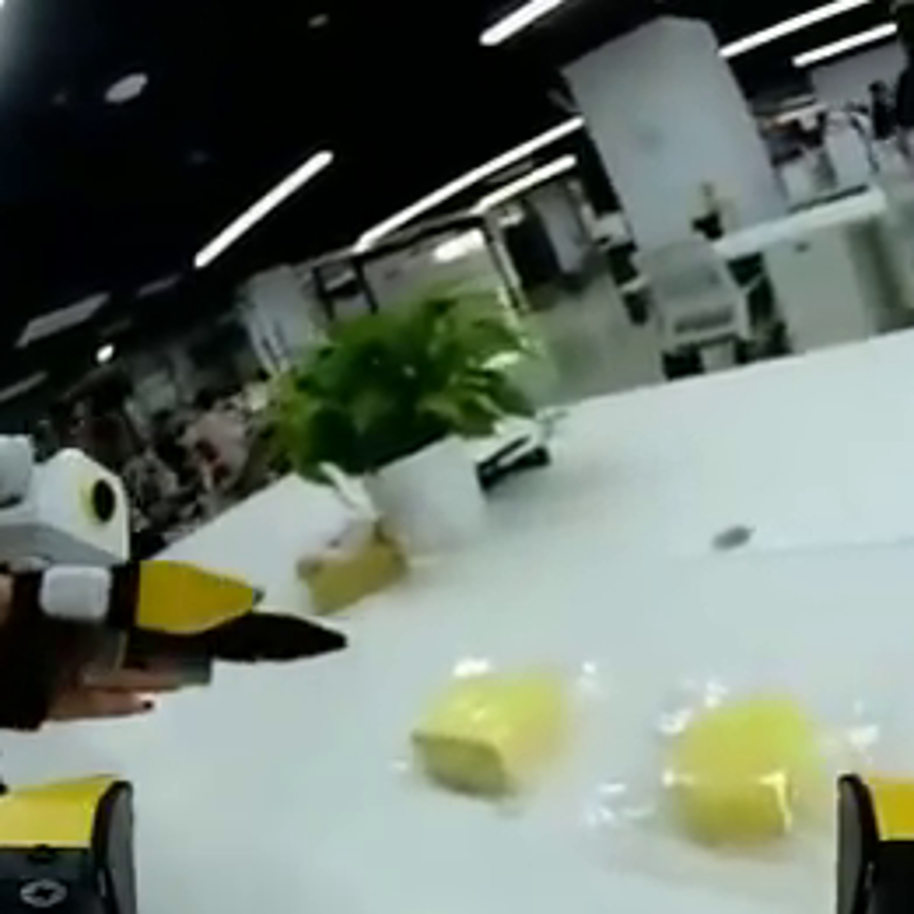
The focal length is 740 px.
[request] Suppose you skip the square yellow silicone block at x=495, y=730 except when it is nearer the camera than the potted plant. Do you skip the square yellow silicone block at x=495, y=730?
[reply] No
[request] If the image is revealed gradually from the bottom up, which of the square yellow silicone block at x=495, y=730 or the potted plant appears first?
[reply] The square yellow silicone block
[request] A rope from the camera is just long enough to reach the potted plant. Would it reach the square yellow silicone block at x=495, y=730 too?
[reply] Yes
